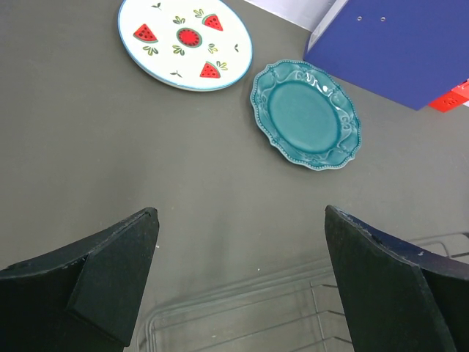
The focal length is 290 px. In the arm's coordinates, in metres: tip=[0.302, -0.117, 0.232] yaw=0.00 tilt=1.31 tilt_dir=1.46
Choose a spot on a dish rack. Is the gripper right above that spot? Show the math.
Dish rack: pixel (287, 311)
Going straight down, the gripper lands at: (172, 263)
Gap right in the picture ≈ 0.148 m
Gap up in the picture ≈ -0.051 m
Picture right, in the arm's axes = (cos(yaw), sin(yaw)) = (cos(0.00), sin(0.00)) = (1.000, 0.000)
Picture up, in the arm's axes = (-sin(yaw), cos(yaw)) = (0.000, 1.000)
Move = gap right × picture right + gap up × picture up = 0.148 × (1.000, 0.000) + (-0.051) × (0.000, 1.000) = (0.148, -0.051) m
Target = tip + move = (0.302, -0.117) + (0.148, -0.051) = (0.450, -0.168) m
Distance to move = √(0.148² + (-0.051)²) = 0.157 m
Lined up (within 0.02 m)? 0.157 ≥ 0.02, so no
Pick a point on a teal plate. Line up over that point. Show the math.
Teal plate: pixel (305, 113)
Going straight down, the gripper lands at: (172, 263)
Gap right in the picture ≈ 0.192 m
Gap up in the picture ≈ 0.249 m
Picture right, in the arm's axes = (cos(yaw), sin(yaw)) = (cos(0.00), sin(0.00)) = (1.000, 0.000)
Picture up, in the arm's axes = (-sin(yaw), cos(yaw)) = (0.000, 1.000)
Move = gap right × picture right + gap up × picture up = 0.192 × (1.000, 0.000) + 0.249 × (0.000, 1.000) = (0.192, 0.249) m
Target = tip + move = (0.302, -0.117) + (0.192, 0.249) = (0.494, 0.132) m
Distance to move = √(0.192² + 0.249²) = 0.314 m
Lined up before the move (within 0.02 m)? 0.314 ≥ 0.02, so no
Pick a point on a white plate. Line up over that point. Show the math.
White plate: pixel (198, 49)
Going straight down, the gripper lands at: (172, 263)
Gap right in the picture ≈ 0.004 m
Gap up in the picture ≈ 0.322 m
Picture right, in the arm's axes = (cos(yaw), sin(yaw)) = (cos(0.00), sin(0.00)) = (1.000, 0.000)
Picture up, in the arm's axes = (-sin(yaw), cos(yaw)) = (0.000, 1.000)
Move = gap right × picture right + gap up × picture up = 0.004 × (1.000, 0.000) + 0.322 × (0.000, 1.000) = (0.004, 0.322) m
Target = tip + move = (0.302, -0.117) + (0.004, 0.322) = (0.306, 0.205) m
Distance to move = √(0.004² + 0.322²) = 0.322 m
Lined up before the move (within 0.02 m)? 0.322 ≥ 0.02, so no
